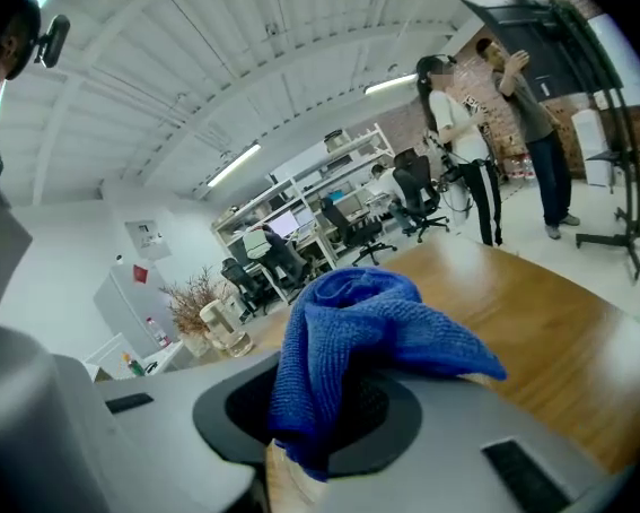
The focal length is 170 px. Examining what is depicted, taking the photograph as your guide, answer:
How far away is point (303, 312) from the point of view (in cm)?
8.3

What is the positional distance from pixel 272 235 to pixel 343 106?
3.06 meters

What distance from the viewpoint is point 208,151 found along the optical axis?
229.2 centimetres

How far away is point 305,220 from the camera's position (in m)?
2.67

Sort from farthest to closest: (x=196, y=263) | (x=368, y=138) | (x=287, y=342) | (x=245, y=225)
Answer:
1. (x=245, y=225)
2. (x=368, y=138)
3. (x=196, y=263)
4. (x=287, y=342)

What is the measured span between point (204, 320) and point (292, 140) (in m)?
3.71

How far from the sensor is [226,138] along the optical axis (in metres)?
2.27

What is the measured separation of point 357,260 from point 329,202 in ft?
2.99

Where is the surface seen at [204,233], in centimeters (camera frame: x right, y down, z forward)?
(-225.1, -47.2, 294.4)

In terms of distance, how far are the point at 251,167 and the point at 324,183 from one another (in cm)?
167.6

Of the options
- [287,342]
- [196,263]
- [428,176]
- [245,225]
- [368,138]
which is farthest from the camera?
[245,225]

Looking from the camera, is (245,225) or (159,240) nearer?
(159,240)

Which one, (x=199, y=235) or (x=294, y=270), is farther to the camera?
(x=199, y=235)

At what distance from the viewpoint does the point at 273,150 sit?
3.13 m

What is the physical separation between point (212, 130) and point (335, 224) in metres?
2.29

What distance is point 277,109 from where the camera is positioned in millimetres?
2254

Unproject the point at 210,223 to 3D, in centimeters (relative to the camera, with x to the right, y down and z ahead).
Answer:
(-235.6, -73.9, 326.8)

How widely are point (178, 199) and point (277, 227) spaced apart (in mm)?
2043

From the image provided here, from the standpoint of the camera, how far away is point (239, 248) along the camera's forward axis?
347.2cm

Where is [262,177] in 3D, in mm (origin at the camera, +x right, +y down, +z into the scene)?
(-1346, -1864, 3719)

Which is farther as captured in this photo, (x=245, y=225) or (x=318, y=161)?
(x=245, y=225)

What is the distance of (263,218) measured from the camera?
10.989 ft

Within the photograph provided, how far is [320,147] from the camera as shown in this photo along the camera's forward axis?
3.77m
